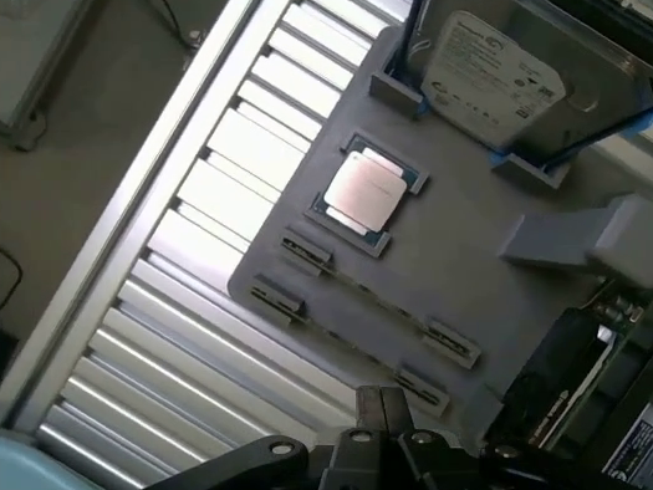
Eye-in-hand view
the processor chip at x=366, y=192 width, estimated:
4 cm.
the processor chip at x=366, y=192 camera depth:
31 cm.
